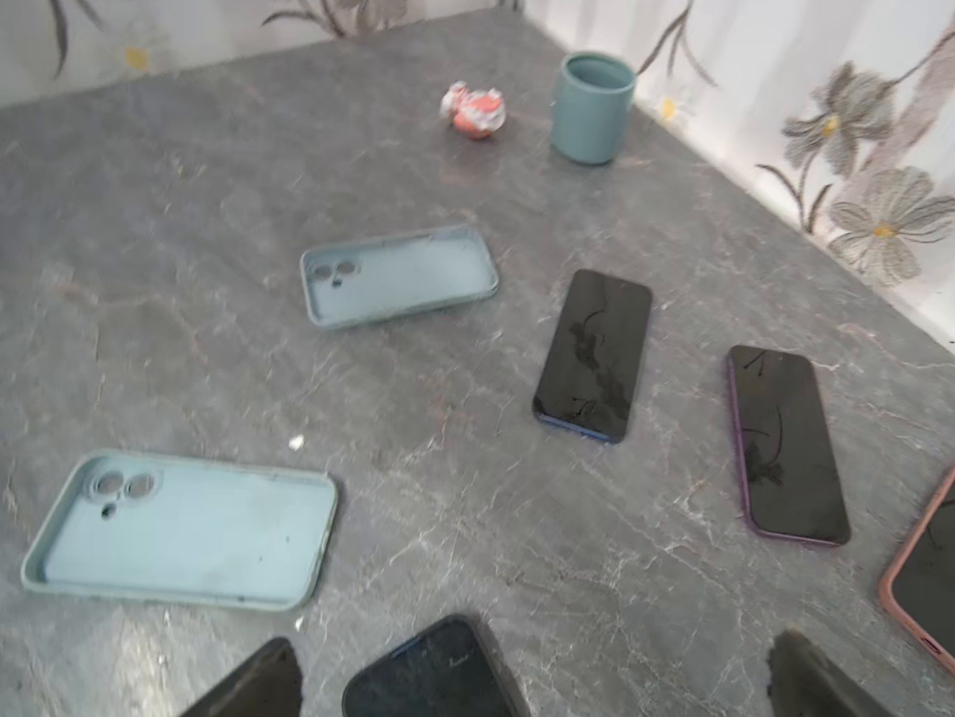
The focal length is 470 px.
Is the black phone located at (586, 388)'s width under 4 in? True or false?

True

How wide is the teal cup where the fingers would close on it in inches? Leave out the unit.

2.9

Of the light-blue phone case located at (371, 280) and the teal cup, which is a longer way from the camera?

teal cup

